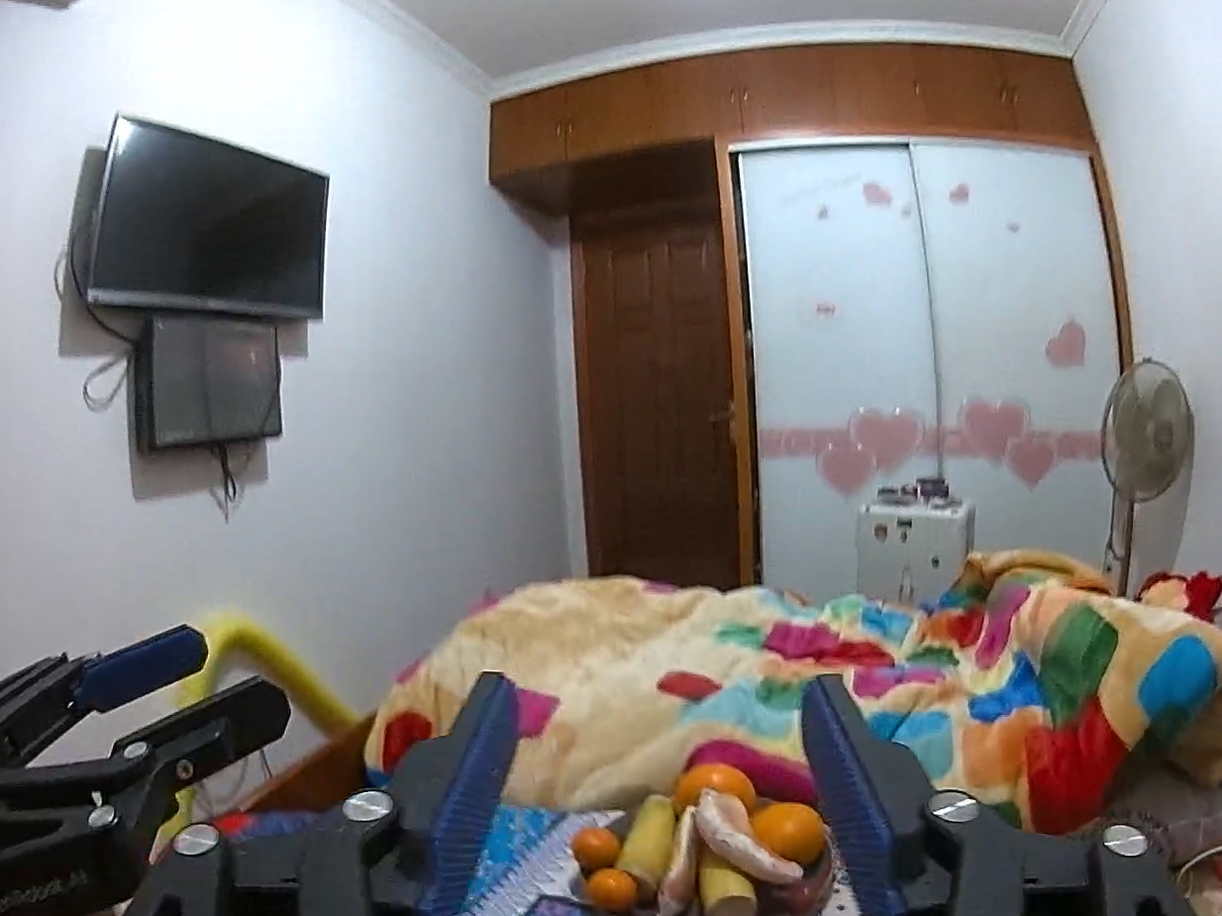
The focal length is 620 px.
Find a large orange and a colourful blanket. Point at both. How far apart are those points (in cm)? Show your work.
Large orange: at (720, 778), depth ~ 46.6 cm
Colourful blanket: at (1022, 688), depth ~ 70.2 cm
Offset across the image ~ 44.2 cm
Depth offset = 70.2 - 46.6 = 23.6 cm
Total distance = sqrt(offset across the image**2 + depth offset**2) = sqrt(44.2**2 + 23.6**2) = 50.1 cm
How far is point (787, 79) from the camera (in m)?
1.85
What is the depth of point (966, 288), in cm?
186.5
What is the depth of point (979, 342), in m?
1.89
